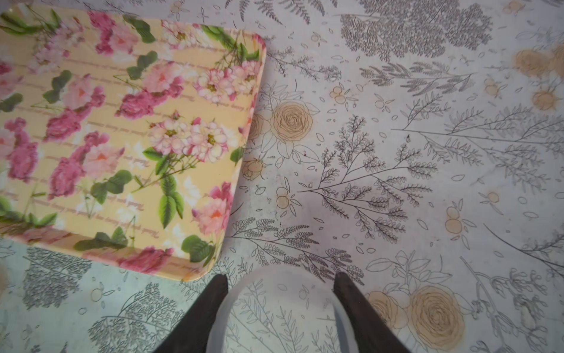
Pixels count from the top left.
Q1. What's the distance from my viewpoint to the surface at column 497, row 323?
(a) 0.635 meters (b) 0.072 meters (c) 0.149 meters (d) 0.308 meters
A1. (c)

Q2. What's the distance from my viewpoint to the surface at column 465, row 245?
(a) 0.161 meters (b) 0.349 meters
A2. (a)

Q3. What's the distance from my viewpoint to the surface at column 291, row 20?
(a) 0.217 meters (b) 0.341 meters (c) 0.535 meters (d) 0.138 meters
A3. (a)

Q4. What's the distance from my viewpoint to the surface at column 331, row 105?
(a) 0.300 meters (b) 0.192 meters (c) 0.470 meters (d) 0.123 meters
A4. (b)

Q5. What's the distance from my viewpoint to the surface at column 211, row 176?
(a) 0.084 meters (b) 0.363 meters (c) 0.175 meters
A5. (c)

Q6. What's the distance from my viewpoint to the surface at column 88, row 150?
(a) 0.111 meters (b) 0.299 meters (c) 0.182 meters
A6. (c)

